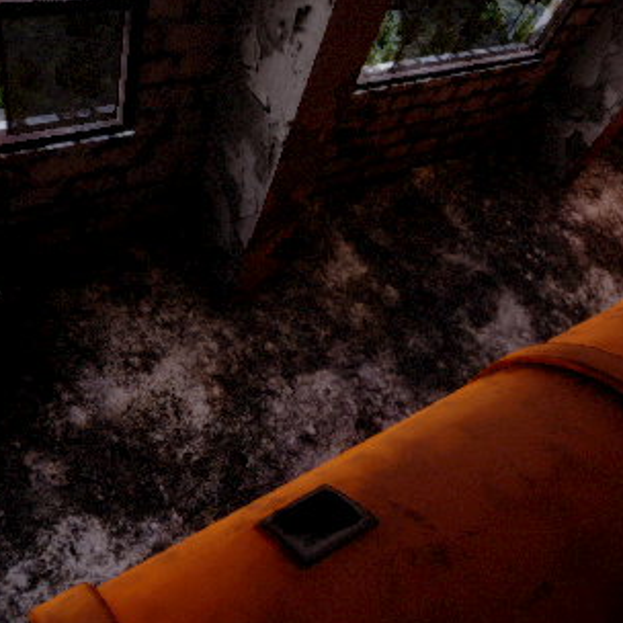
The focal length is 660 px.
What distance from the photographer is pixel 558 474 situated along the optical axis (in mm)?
3132

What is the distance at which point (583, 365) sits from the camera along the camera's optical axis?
12.4 feet

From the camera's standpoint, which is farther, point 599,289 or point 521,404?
point 599,289

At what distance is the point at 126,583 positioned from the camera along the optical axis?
2.87m

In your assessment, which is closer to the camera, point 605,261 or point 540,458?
point 540,458

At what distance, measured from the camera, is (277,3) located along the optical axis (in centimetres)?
372

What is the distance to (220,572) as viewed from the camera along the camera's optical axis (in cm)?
273

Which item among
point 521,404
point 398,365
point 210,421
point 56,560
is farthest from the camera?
point 398,365

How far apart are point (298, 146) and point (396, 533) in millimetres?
2499

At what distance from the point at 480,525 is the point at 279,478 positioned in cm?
235

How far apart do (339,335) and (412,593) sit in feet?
11.0

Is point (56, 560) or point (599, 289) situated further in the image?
point (599, 289)

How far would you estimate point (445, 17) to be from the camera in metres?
9.91

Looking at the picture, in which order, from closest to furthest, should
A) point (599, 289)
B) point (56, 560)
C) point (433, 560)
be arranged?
point (433, 560) < point (56, 560) < point (599, 289)

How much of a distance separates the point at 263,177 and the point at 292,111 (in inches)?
25.4

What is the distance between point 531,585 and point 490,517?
1.02ft

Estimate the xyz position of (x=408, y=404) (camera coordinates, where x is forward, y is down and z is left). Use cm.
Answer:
(564, 79, -85)

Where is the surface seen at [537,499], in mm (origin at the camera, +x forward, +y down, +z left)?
(3017, 857, -1046)

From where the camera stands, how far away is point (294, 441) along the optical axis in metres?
5.19

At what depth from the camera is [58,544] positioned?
14.4ft

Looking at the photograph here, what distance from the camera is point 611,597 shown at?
2.83m

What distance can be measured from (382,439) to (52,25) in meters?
6.46

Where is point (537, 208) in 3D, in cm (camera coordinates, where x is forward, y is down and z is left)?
(765, -124, -269)
